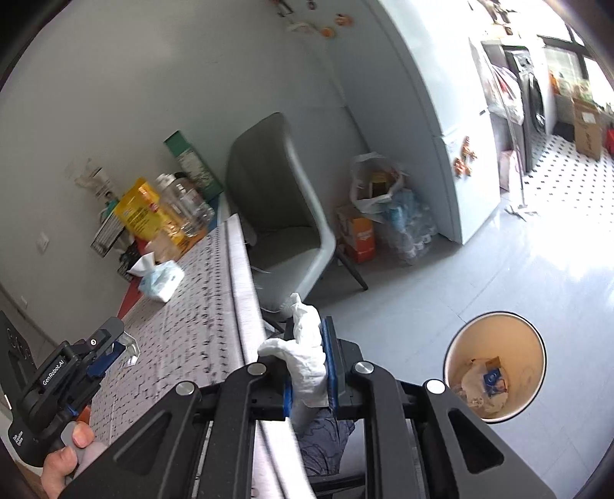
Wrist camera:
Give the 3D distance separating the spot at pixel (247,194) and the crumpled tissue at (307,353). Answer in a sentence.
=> The Euclidean distance from the spot at pixel (247,194) to the crumpled tissue at (307,353) measures 102.5 centimeters.
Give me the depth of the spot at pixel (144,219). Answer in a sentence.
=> The spot at pixel (144,219) lies at roughly 69.7 centimeters from the camera.
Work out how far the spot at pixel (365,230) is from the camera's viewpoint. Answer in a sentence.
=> The distance from the camera to the spot at pixel (365,230) is 116.2 centimeters.
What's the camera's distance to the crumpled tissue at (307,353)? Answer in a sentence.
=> The distance between the lens and the crumpled tissue at (307,353) is 8.1 centimeters.
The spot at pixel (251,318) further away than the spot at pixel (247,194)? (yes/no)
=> no
